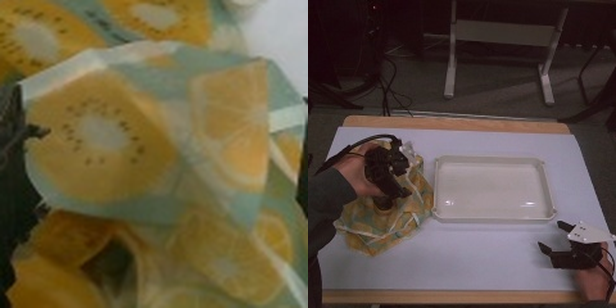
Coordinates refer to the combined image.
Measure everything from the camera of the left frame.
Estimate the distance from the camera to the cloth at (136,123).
approx. 17.2 cm

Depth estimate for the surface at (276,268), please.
approx. 19.6 cm

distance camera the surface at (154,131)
approx. 17.0 cm

